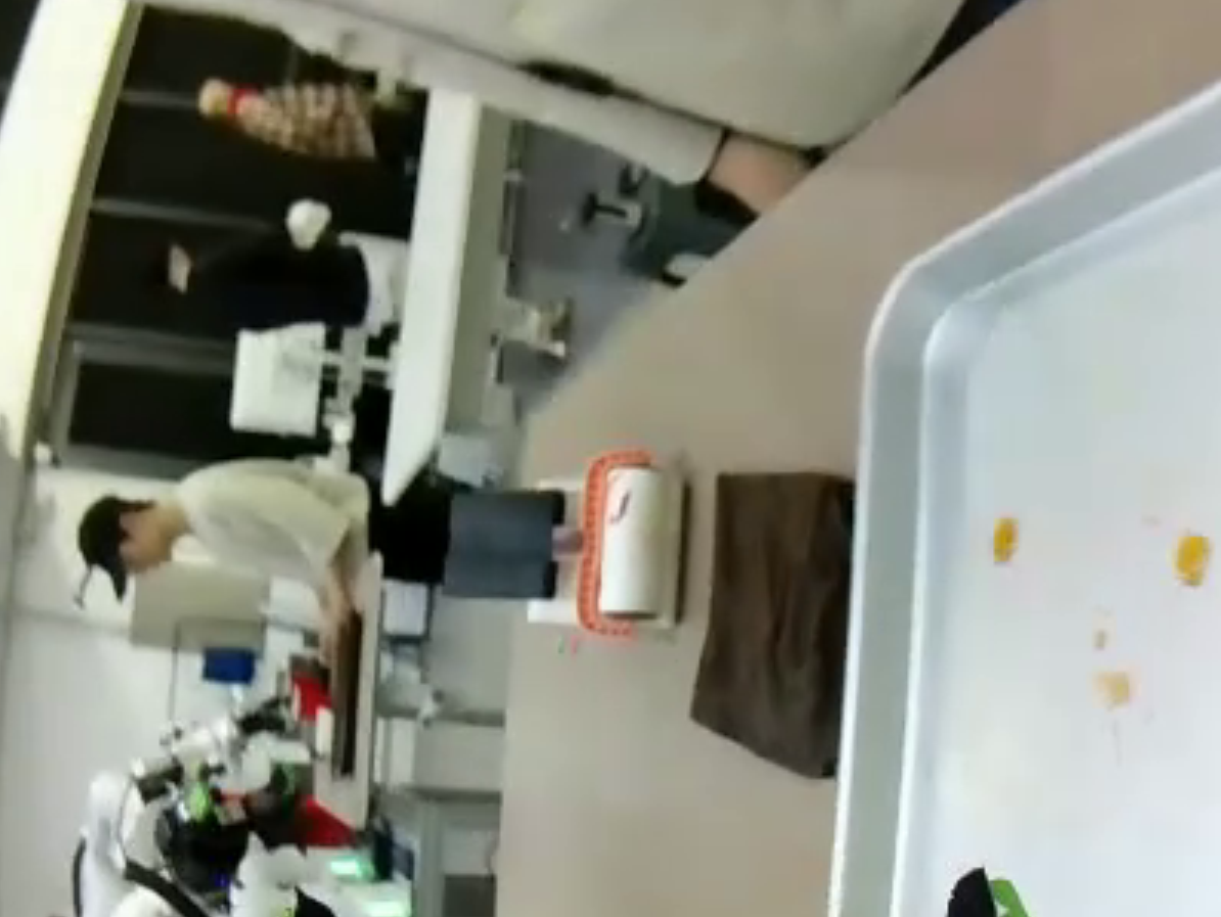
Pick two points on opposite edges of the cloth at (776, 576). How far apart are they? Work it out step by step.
Real size ≈ 16.4 cm
Edges: (763, 755), (784, 476)
Size in pixels = √((784 − 763)² + (755 − 476)²) = 280 px
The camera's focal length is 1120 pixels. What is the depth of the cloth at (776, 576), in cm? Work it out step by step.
Distance = focal length × real size / size in pixels = 1120 × 16.4 / 280 = 65.6 cm
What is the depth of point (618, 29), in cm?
63.0
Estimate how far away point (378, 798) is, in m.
2.827
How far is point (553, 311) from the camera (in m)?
4.333
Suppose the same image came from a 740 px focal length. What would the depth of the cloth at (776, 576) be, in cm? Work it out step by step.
Distance = focal length × real size / size in pixels = 740 × 16.4 / 280 = 43.3 cm
